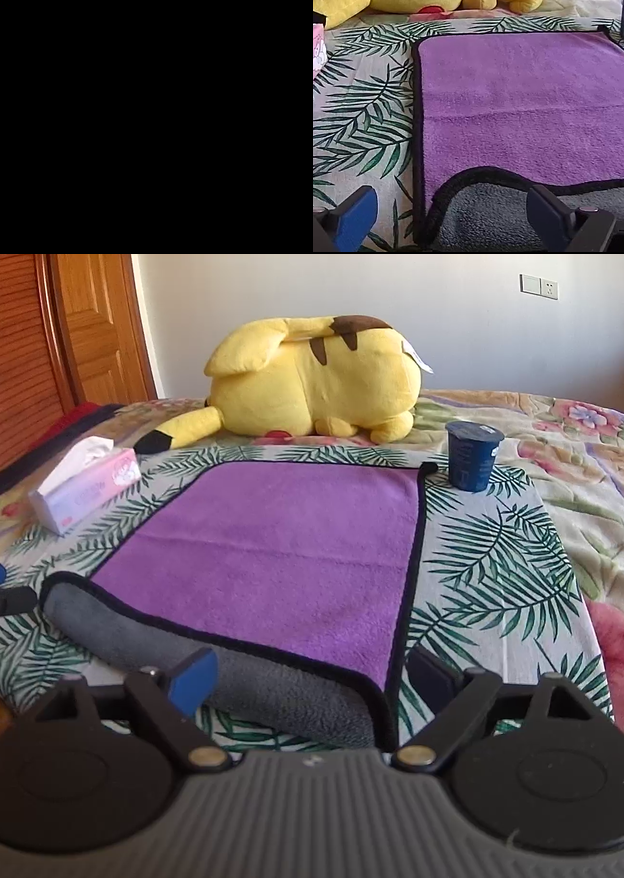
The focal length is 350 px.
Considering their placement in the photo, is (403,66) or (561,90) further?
(403,66)

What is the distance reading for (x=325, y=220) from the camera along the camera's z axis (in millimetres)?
96

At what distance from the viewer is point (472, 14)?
0.562 m

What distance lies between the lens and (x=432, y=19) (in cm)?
53.8

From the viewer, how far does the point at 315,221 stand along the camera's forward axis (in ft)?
0.285

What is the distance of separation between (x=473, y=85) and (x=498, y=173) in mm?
157

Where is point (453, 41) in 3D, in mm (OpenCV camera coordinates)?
(-18, -106, 427)

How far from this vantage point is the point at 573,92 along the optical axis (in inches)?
13.33

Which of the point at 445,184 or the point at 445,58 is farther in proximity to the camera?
the point at 445,58

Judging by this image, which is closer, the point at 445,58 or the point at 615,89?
the point at 615,89

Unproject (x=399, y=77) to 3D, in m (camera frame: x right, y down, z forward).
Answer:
(-0.074, -0.052, 0.365)

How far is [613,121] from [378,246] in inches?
9.00

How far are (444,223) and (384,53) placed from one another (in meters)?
0.276

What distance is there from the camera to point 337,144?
0.886 feet

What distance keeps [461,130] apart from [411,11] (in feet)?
1.117

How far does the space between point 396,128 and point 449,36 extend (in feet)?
0.655

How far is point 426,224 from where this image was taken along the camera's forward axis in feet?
0.595

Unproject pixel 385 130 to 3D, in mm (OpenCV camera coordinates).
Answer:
(-69, 4, 283)

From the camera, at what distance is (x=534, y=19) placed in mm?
508

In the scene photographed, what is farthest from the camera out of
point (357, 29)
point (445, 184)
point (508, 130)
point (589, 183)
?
point (357, 29)

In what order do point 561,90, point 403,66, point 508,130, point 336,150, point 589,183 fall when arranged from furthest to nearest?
point 403,66 > point 561,90 > point 508,130 > point 336,150 > point 589,183

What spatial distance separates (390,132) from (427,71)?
0.106m

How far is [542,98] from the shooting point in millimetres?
327
